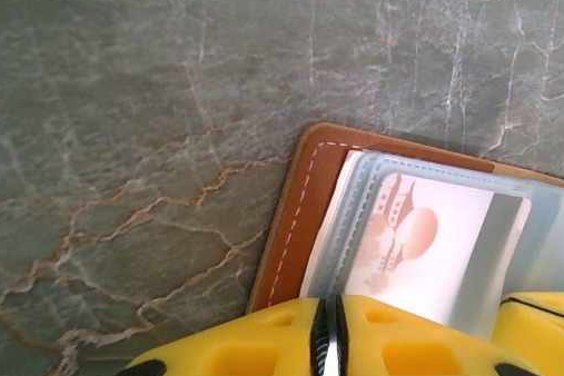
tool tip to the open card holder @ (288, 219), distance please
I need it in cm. The Euclidean distance from the gripper fingertips to the open card holder @ (288, 219) is 2.6 cm.
